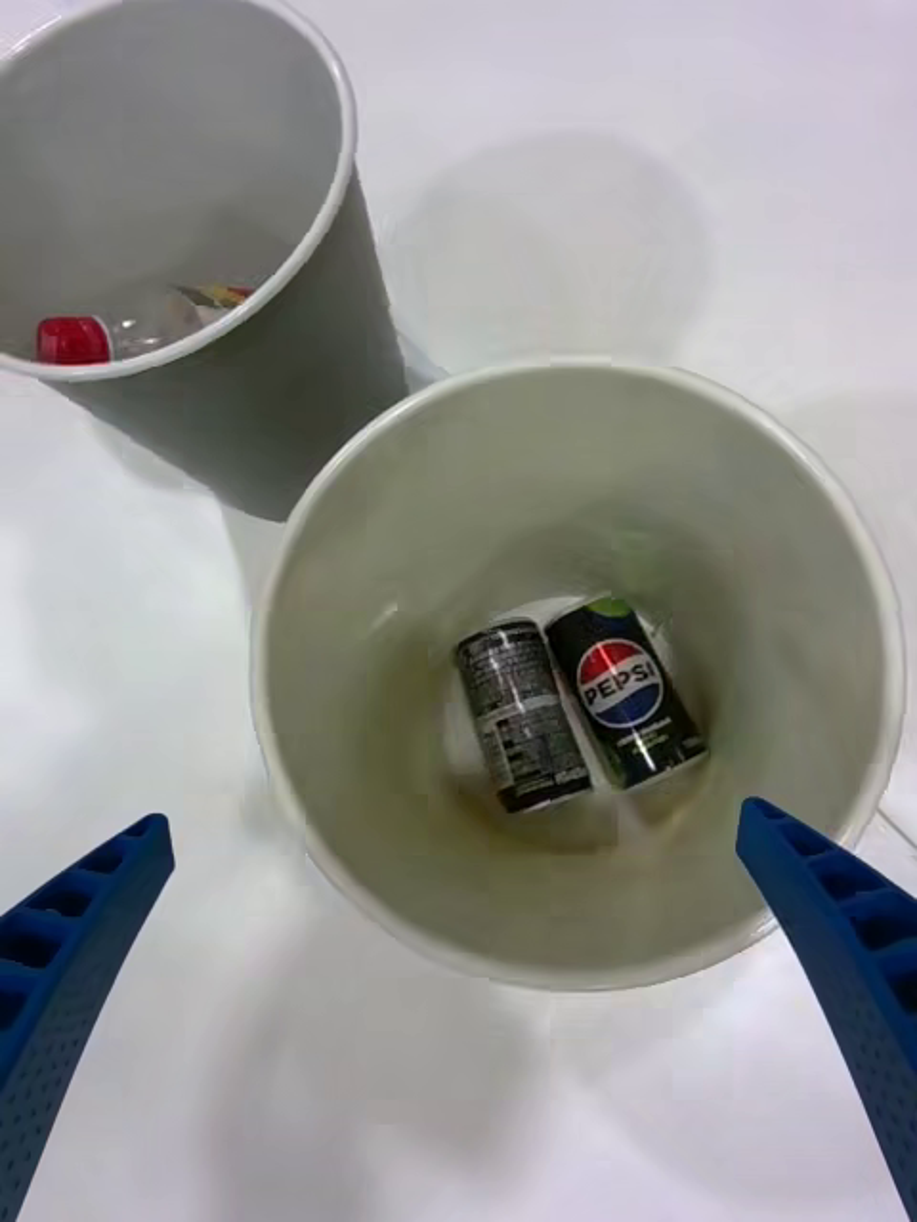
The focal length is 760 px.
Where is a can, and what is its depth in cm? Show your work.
Pixel: (526, 739)
Edge pixels: (490, 628), (548, 802)
Span in the image = sqrt((548 - 490)^2 + (802 - 628)^2) = 183 px
Physical span: about 9.8 cm
Distance from the camera = focal length * physical span / span in the image = 760 * 9.8 / 183 = 40.7 cm
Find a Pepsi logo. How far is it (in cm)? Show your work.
Pixel: (616, 684)
Edge pixels: (619, 640), (619, 726)
Span in the image = 726 - 640 = 86 px
Physical span: about 4.7 cm
Distance from the camera = focal length * physical span / span in the image = 760 * 4.7 / 86 = 41.5 cm
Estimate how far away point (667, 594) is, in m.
0.41
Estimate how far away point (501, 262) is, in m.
0.56
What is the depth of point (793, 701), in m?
0.31
